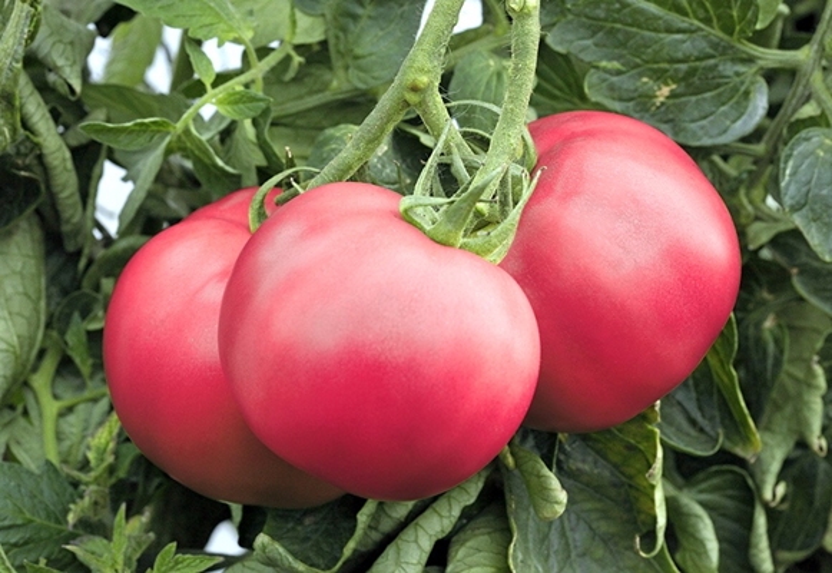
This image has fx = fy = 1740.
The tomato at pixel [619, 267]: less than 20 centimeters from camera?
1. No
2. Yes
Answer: 1
